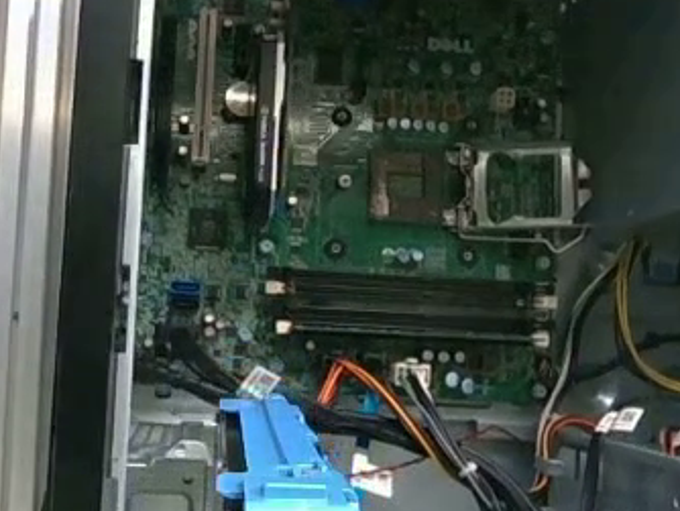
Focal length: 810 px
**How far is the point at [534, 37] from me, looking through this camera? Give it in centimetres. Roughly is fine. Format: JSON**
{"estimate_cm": 49}

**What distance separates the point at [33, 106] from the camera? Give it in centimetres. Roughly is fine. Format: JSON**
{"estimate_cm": 45}

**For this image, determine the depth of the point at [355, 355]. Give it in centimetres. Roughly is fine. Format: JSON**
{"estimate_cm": 44}

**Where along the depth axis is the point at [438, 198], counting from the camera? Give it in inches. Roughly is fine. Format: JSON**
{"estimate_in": 18}

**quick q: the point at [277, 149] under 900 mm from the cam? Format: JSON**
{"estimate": true}

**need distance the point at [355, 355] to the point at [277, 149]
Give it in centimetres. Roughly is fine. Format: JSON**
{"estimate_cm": 12}

